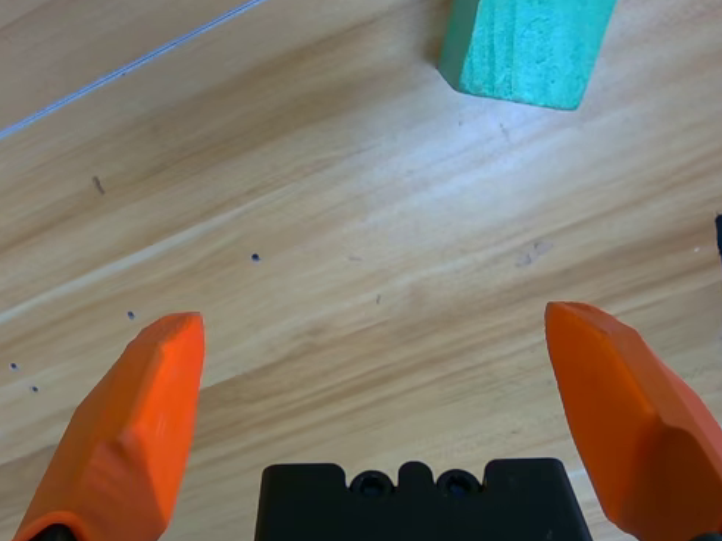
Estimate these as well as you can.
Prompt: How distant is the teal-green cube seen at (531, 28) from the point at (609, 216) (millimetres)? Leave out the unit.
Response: 106

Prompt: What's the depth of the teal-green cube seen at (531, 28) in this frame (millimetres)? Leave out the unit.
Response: 176

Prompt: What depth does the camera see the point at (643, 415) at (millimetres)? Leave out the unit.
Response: 94

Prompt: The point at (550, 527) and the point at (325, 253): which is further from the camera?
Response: point at (325, 253)

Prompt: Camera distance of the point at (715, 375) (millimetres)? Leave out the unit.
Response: 296

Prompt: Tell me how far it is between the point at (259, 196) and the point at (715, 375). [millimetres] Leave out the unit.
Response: 244

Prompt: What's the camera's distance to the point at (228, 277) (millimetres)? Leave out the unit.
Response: 258

